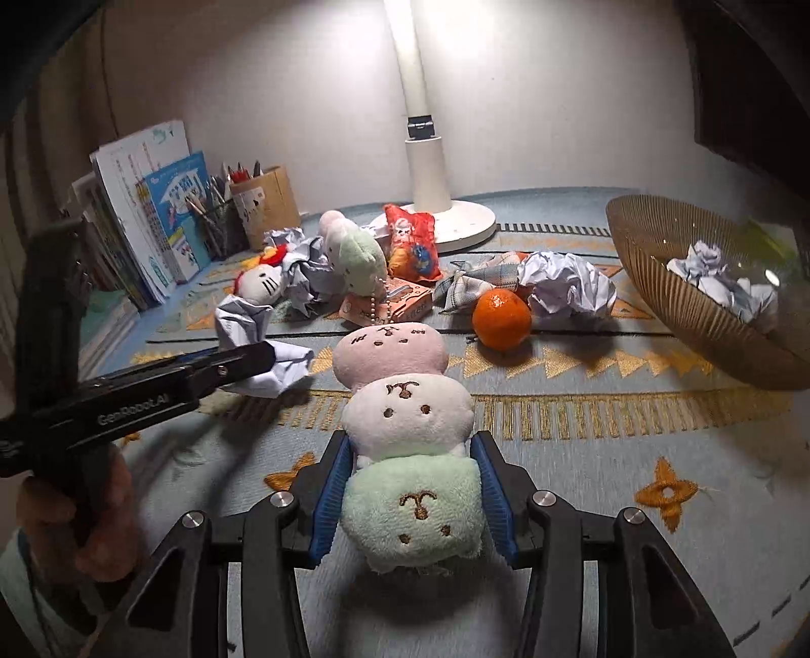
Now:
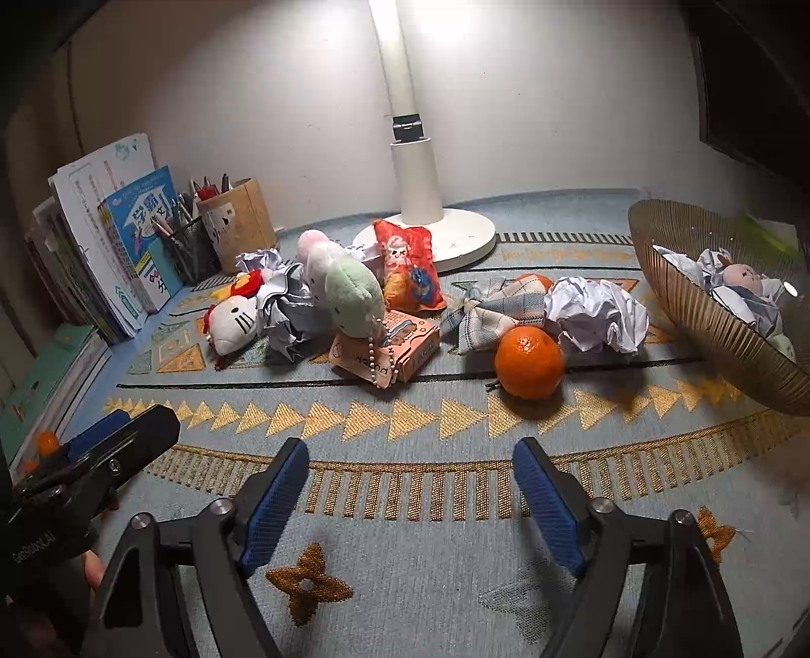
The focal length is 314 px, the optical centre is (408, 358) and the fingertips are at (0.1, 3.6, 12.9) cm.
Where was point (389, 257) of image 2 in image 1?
[395, 235]
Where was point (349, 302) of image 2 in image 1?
[357, 264]
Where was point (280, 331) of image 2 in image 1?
[300, 290]
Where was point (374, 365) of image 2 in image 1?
[374, 316]
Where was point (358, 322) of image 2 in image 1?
[364, 282]
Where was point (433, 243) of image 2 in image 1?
[436, 227]
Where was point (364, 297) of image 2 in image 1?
[369, 260]
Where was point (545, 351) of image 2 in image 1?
[513, 307]
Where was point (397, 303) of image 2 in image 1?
[399, 272]
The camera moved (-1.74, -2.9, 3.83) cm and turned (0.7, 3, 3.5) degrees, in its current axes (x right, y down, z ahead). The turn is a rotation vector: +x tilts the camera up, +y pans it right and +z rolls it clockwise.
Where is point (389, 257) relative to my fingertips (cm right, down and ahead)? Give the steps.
In image 1: (395, 235)
Lens distortion: small
Without the rotation = (395, 235) rotated by (-0.7, -3, -3.5) degrees = (371, 240)
Parallax in x = 371 - 389 = -18 px
Pixels from centre = 371 - 408 = -37 px
Depth = (focal length · move right - pixels from centre · move ahead) / parallax = (314 · (-1.74) - (-37) · 3.83) / (-18) = (-546.36 - (-141.71)) / (-18) = -404.65 / (-18) = 22.5 cm
Right of the camera ≈ -1.4 cm
Down from the camera ≈ -7.5 cm
From the fingertips = (right, down, depth) - fingertips = (-1.4, -7.5, 22.5) - (0.1, 3.6, 12.9) = (-1.5, -11.1, 9.6) cm
Would the fingertips close on that exact spot? no
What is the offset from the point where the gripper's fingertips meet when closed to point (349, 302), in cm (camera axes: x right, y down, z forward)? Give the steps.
In image 1: (357, 264)
Lens distortion: too large to triangulate
Depth ≈ 16.6 cm
Right of the camera = (x - centre x) · depth / focal length = (349 - 408) · 16.6 / 314 = -3.1 cm
Down from the camera = (y - centre y) · depth / focal length = (302 - 358) · 16.6 / 314 = -3.0 cm
From the fingertips = (right, down, depth) - fingertips = (-3.1, -3.0, 16.6) - (0.1, 3.6, 12.9) = (-3.2, -6.6, 3.7) cm
Would the fingertips close on that exact spot? no
